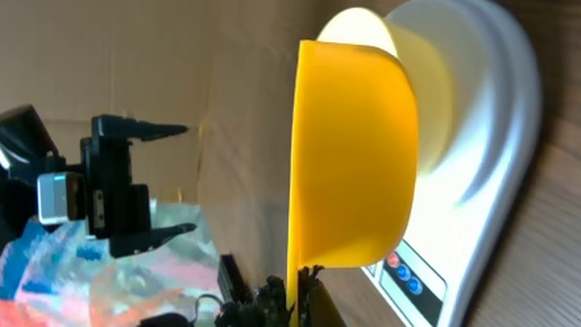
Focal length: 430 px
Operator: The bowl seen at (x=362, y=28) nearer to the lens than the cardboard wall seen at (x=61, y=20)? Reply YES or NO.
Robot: YES
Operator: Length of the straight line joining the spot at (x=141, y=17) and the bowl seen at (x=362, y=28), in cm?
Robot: roughly 81 cm
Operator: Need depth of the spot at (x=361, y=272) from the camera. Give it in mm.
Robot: It's 392 mm away.
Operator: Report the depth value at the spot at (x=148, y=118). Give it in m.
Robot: 1.01 m or so.
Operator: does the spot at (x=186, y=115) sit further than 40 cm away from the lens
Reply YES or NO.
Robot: YES
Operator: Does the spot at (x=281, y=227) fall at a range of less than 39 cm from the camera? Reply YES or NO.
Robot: NO
